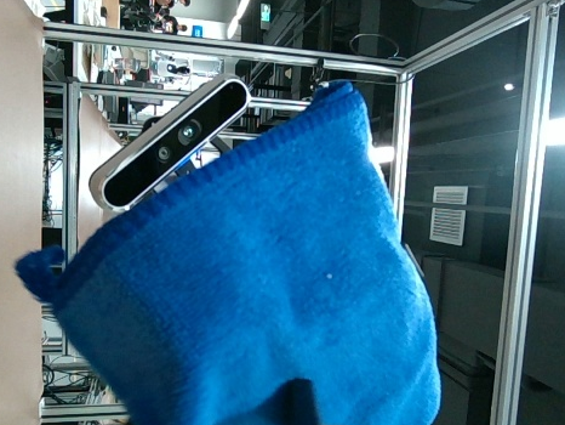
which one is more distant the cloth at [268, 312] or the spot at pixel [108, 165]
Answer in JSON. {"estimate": "spot at pixel [108, 165]"}
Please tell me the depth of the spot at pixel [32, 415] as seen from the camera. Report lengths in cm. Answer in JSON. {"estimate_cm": 127.2}
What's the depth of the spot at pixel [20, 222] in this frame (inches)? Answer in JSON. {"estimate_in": 46.4}
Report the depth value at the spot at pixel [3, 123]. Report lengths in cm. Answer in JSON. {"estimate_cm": 104.7}
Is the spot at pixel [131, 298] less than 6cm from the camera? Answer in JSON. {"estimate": false}
